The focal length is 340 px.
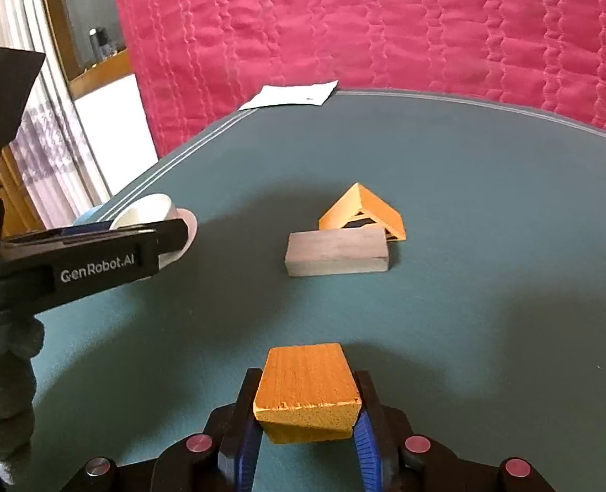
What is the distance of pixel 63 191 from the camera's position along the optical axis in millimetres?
1668

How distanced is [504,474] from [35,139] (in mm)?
2232

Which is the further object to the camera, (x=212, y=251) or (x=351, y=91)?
(x=351, y=91)

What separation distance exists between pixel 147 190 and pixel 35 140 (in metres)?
1.860

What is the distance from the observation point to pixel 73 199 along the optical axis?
5.632ft

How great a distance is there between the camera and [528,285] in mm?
167

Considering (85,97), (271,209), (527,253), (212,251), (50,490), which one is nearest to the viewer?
(50,490)

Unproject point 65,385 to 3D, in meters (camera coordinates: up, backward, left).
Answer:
(-0.082, -0.162, 0.151)

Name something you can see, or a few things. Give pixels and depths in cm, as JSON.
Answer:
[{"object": "orange wooden block", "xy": [308, 391], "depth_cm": 9.2}, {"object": "grey block", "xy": [335, 259], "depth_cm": 19.0}, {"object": "green tabletop", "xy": [526, 248], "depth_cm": 19.1}, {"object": "orange triangular block", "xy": [363, 212], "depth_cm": 20.2}]

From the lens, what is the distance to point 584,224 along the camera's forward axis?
0.658ft

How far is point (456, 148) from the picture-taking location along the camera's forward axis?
1.027 ft

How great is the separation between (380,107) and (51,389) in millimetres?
482

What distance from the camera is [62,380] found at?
165 mm

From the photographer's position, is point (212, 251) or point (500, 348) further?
point (212, 251)

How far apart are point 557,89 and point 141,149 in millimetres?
1562

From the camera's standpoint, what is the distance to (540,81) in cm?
40.4

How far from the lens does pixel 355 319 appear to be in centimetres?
17.2

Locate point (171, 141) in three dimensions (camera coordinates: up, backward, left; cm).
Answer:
(29.2, -84.8, 35.2)
